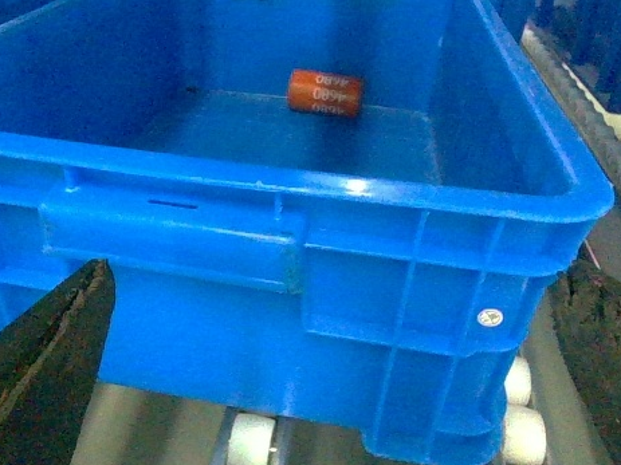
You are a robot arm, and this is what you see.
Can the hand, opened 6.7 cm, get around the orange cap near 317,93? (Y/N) Y
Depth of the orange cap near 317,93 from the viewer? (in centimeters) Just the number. 58
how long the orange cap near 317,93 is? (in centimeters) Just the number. 8
